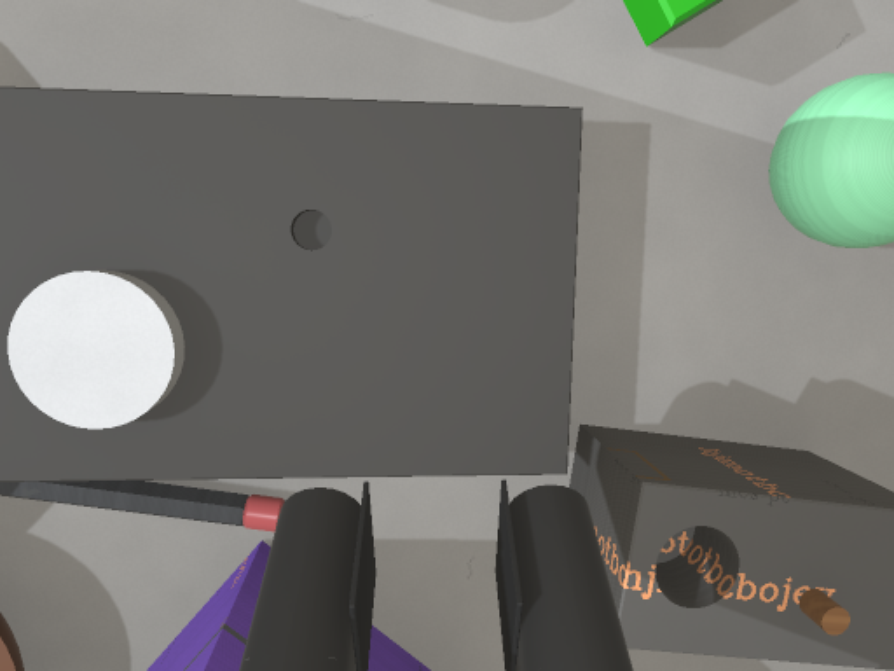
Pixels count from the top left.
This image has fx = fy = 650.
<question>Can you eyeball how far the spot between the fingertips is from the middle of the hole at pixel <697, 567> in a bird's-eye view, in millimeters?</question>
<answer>66</answer>
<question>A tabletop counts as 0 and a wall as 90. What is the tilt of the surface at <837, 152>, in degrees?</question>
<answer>50</answer>
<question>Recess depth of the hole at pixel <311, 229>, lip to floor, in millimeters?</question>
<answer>5</answer>
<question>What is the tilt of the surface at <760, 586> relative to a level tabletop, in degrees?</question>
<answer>0</answer>
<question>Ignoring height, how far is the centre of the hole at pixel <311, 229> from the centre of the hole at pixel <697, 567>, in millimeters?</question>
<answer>115</answer>
